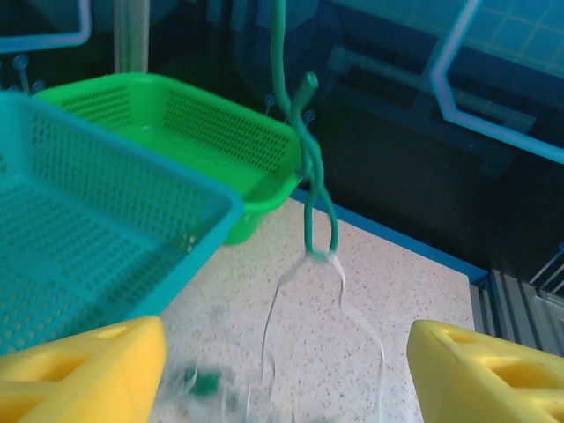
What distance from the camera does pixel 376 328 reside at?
1.364ft

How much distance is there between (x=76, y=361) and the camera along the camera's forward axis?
0.231 ft

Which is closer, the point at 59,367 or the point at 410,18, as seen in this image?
the point at 59,367

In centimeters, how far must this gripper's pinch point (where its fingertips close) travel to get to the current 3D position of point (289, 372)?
28.1

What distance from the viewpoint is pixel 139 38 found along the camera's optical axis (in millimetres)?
599

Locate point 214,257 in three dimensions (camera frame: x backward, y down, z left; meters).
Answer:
(-0.440, 0.060, 0.086)

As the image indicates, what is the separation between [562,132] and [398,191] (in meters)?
0.23

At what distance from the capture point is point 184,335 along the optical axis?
346mm

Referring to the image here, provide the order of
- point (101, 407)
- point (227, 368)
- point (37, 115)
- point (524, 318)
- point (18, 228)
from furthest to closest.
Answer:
point (524, 318), point (37, 115), point (18, 228), point (227, 368), point (101, 407)

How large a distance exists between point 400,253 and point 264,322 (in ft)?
0.90

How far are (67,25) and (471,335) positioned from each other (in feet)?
2.08

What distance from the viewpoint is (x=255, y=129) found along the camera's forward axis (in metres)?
0.59

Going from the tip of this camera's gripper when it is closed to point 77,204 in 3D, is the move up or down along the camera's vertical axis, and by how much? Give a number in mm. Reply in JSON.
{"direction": "up", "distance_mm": 42}

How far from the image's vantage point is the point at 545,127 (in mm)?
459

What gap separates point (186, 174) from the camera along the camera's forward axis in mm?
377

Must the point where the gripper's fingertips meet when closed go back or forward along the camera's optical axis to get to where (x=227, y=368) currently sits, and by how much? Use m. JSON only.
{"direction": "forward", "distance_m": 0.237}

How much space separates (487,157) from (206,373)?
476mm

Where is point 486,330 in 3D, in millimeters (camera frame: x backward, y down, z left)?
(-483, 169, -291)

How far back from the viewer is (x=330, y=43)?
1.660 ft

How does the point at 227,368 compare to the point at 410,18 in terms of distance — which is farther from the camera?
the point at 410,18

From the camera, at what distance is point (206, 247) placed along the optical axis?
301 millimetres

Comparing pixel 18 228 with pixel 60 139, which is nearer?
pixel 18 228

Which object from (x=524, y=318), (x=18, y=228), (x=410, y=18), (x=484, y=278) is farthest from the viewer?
(x=484, y=278)

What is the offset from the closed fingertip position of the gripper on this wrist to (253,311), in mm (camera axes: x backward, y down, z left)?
(-297, 80, 34)

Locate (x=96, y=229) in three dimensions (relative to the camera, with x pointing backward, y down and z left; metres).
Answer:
(-0.417, 0.023, 0.227)

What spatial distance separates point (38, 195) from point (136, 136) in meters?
0.23

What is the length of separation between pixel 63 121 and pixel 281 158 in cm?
32.2
